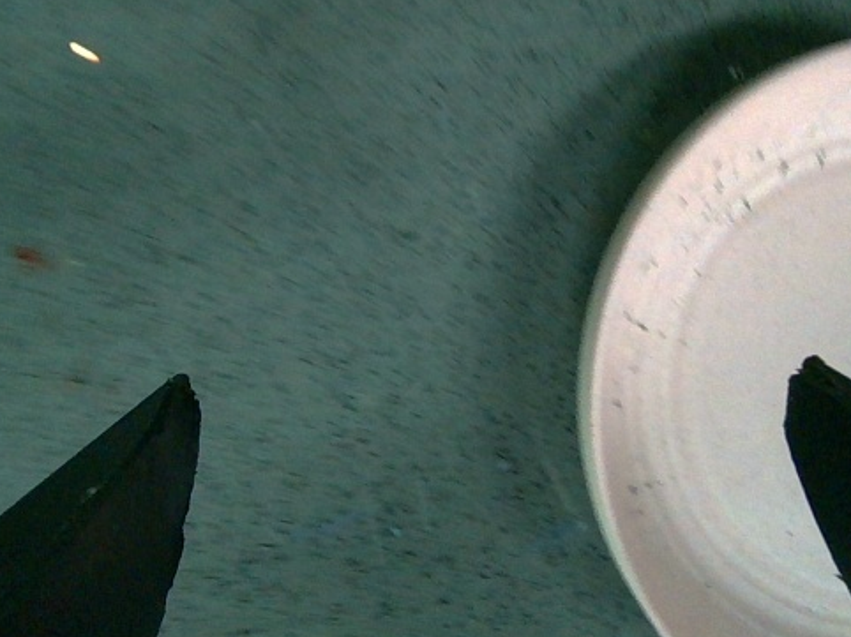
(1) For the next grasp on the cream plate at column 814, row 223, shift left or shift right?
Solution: right
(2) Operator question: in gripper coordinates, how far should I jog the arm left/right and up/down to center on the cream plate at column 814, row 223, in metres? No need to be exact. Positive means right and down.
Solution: [0.13, 0.05]
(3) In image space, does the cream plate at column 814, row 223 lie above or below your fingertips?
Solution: above
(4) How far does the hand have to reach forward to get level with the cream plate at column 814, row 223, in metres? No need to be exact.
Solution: 0.14
